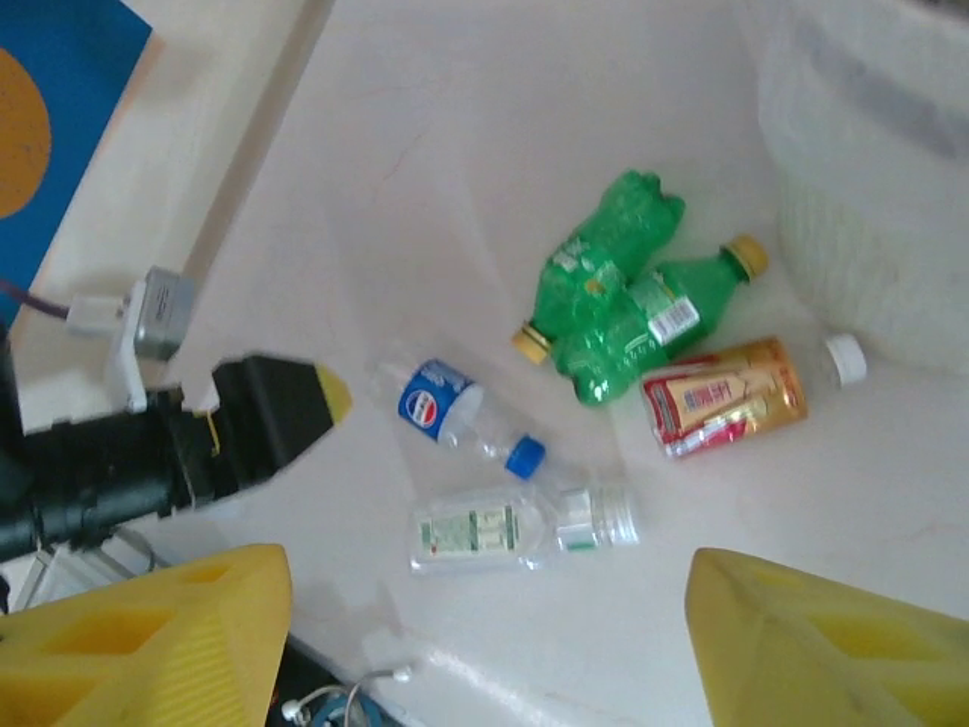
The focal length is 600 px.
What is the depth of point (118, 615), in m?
0.071
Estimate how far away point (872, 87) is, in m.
0.172
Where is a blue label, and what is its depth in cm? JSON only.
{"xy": [435, 386], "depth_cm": 45.1}
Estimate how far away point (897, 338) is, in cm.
34.1
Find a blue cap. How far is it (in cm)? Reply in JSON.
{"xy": [526, 455], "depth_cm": 43.5}
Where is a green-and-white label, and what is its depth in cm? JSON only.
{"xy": [476, 530], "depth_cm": 40.6}
